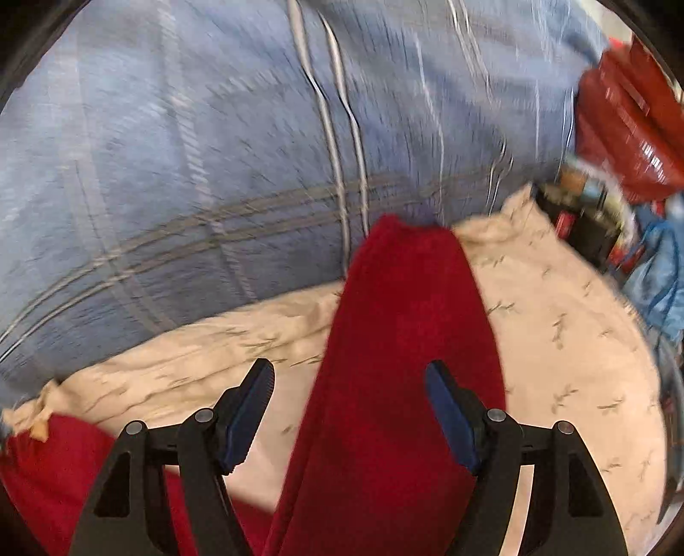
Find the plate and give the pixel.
not found

Locate the cream cloth and estimate the distance from the camera (centimetres).
<556, 342>, 14.8 cm

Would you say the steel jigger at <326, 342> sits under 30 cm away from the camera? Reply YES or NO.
no steel jigger visible

